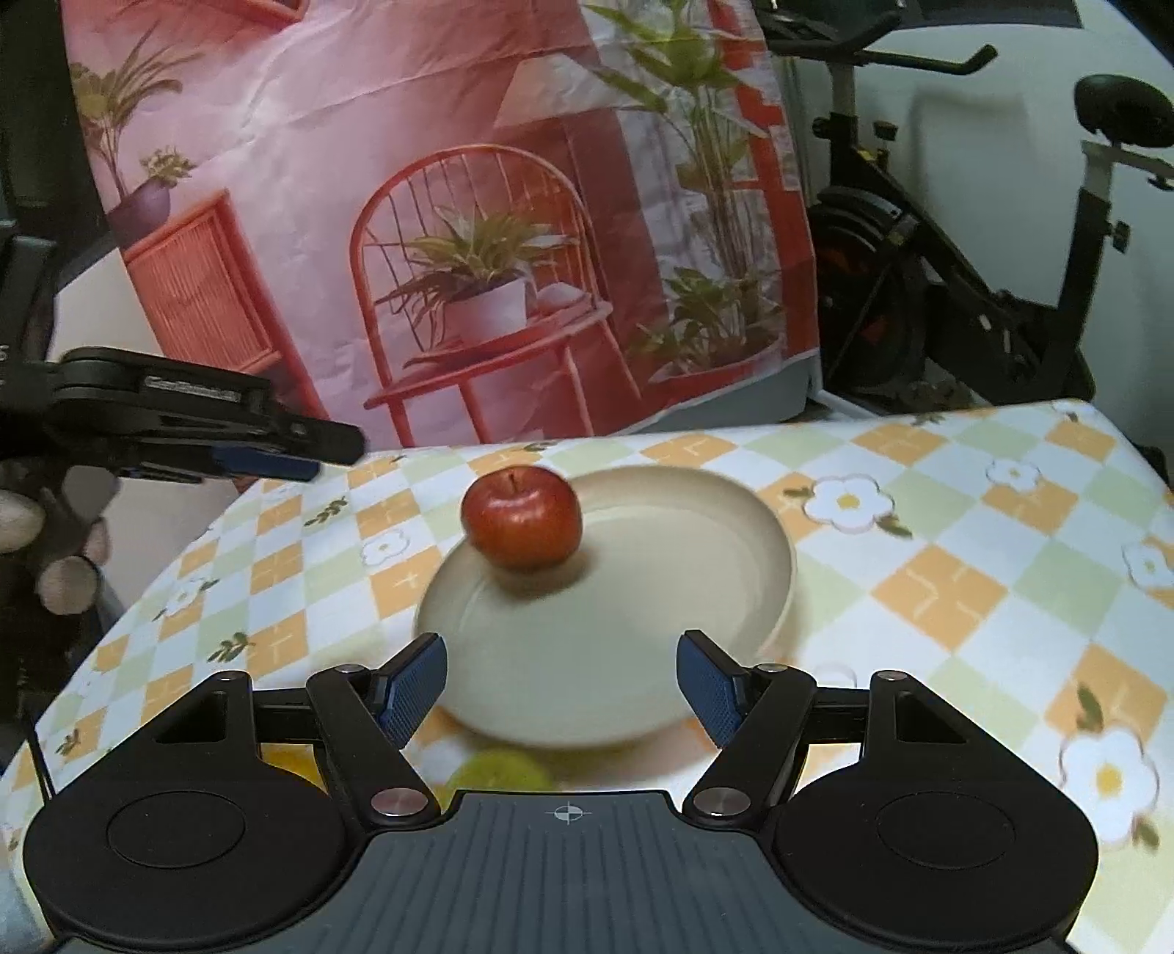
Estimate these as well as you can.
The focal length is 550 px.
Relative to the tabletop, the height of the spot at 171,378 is 7.5 in.
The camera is 7.8 in above the tabletop.
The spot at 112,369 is 8.1 in above the tabletop.
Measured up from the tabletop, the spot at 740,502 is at 0.9 in.
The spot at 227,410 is 6.7 in above the tabletop.
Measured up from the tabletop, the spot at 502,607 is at 0.0 in.
